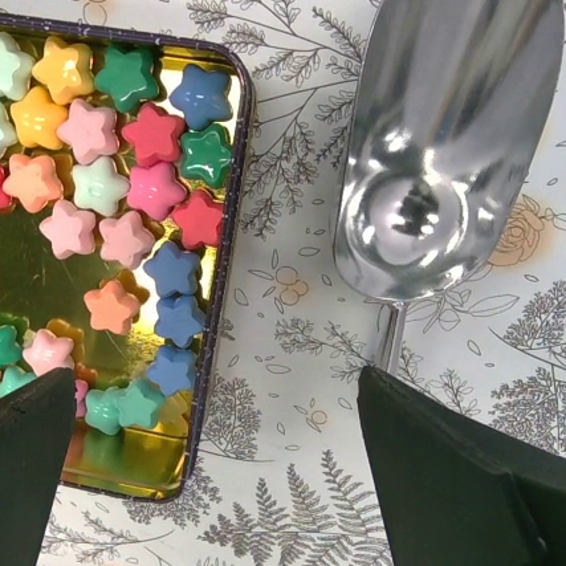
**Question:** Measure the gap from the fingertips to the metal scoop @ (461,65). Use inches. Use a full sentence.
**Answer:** The metal scoop @ (461,65) sits 4.4 in from the gripper's fingertips.

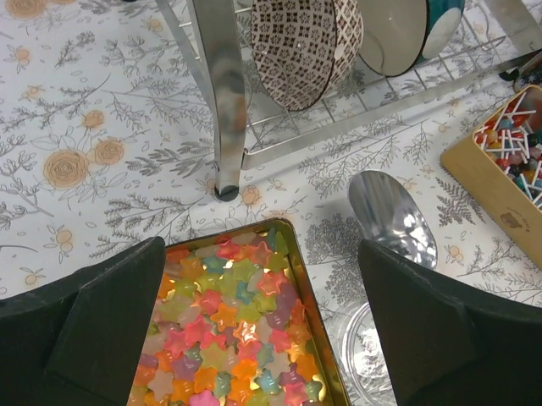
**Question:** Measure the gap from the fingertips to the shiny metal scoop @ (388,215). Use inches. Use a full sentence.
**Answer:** The shiny metal scoop @ (388,215) sits 6.3 in from the gripper's fingertips.

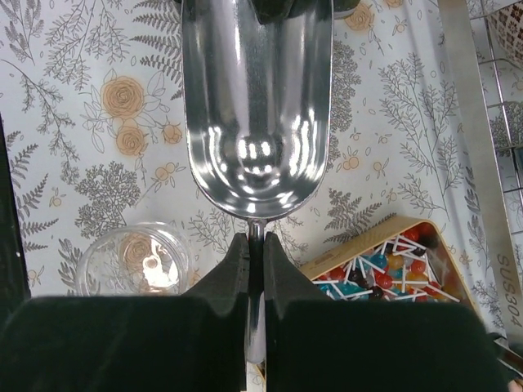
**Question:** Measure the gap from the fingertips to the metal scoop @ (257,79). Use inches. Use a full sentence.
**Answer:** The metal scoop @ (257,79) sits 2.8 in from the gripper's fingertips.

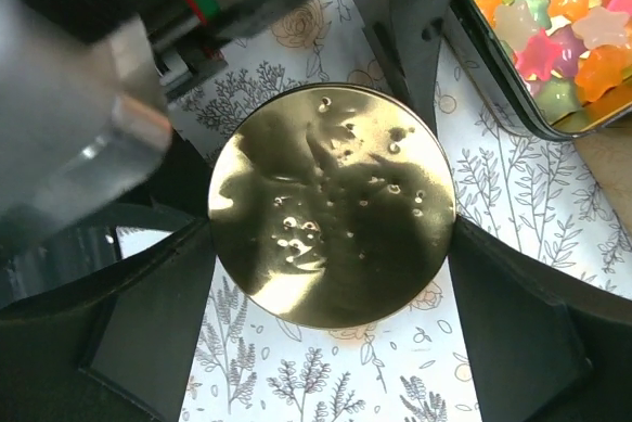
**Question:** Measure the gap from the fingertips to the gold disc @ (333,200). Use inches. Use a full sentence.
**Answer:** The gold disc @ (333,200) sits 0.6 in from the gripper's fingertips.

